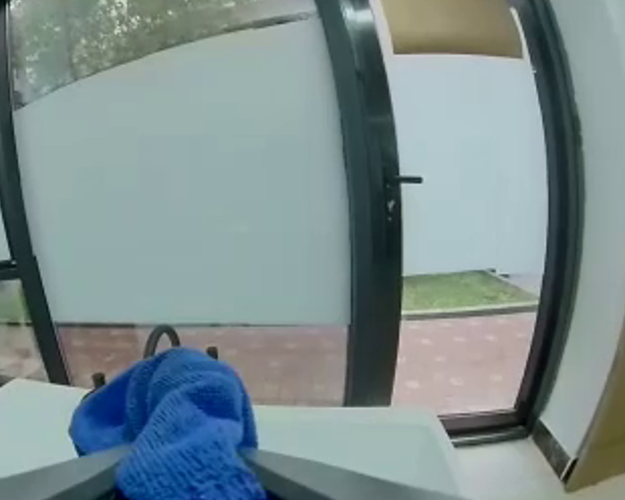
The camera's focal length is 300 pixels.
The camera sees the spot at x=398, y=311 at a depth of 119.5 cm.
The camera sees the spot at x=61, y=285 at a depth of 111.4 cm.
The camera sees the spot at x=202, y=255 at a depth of 114.0 cm.
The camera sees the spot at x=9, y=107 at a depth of 94.2 cm.
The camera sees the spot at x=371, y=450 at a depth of 68.6 cm.
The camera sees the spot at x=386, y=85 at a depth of 107.2 cm.
